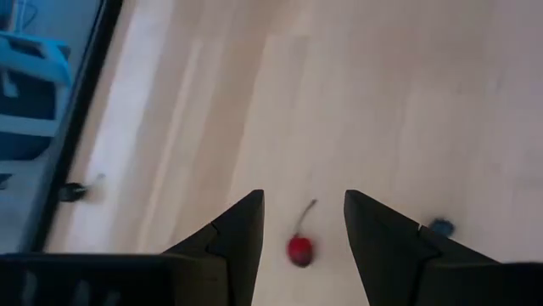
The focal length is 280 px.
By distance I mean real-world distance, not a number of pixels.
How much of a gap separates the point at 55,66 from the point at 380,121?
135.3cm

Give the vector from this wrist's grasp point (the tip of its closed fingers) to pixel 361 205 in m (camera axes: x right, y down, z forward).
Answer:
(0.018, -0.003, -0.021)

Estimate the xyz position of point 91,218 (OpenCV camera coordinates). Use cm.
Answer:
(-21.6, 7.4, 32.1)

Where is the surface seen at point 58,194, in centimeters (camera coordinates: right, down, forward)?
(-27.4, 4.9, 34.5)

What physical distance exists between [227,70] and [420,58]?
0.600 ft

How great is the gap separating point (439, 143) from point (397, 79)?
0.062 metres

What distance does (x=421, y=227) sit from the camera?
73 millimetres

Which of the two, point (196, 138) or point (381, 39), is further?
point (196, 138)

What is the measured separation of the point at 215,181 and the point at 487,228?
8.70 inches

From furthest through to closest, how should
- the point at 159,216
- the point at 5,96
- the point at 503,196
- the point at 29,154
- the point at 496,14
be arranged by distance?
1. the point at 29,154
2. the point at 5,96
3. the point at 159,216
4. the point at 496,14
5. the point at 503,196

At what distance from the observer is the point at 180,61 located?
320 millimetres

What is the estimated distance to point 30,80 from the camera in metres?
1.017

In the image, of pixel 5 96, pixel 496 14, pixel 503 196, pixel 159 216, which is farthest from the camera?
pixel 5 96

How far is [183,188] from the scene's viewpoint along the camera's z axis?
28.2cm

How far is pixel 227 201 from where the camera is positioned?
260mm

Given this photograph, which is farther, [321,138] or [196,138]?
[196,138]

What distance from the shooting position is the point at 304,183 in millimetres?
237

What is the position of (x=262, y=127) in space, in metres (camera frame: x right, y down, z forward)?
(-0.011, -0.027, 0.263)

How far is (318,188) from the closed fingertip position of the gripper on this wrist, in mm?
125

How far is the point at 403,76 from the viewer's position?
0.737 feet

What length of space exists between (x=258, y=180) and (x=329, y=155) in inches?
2.70

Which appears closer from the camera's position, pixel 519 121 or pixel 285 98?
pixel 519 121

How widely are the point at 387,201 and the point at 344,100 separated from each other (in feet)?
0.301

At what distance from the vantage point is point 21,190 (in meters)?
1.708

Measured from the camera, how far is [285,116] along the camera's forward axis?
0.257 m

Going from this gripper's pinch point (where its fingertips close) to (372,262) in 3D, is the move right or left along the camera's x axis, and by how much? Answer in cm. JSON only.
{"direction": "right", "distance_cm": 1.9}

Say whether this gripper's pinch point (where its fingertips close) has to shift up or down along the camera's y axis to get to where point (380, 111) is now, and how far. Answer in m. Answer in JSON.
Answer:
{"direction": "up", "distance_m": 0.055}
